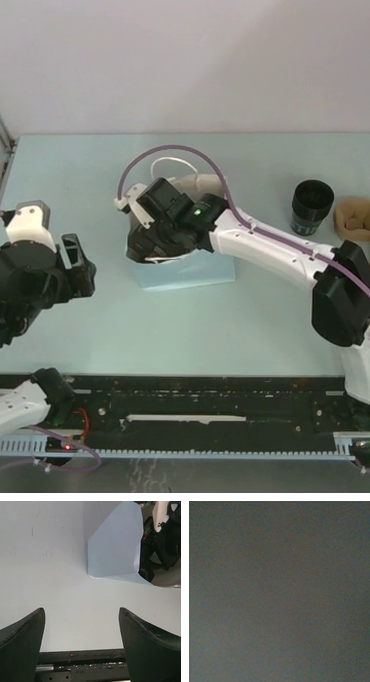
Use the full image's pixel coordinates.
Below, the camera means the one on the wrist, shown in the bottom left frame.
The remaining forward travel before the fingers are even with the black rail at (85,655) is 6.0cm.
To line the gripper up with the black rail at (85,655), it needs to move 0.7cm to the right.
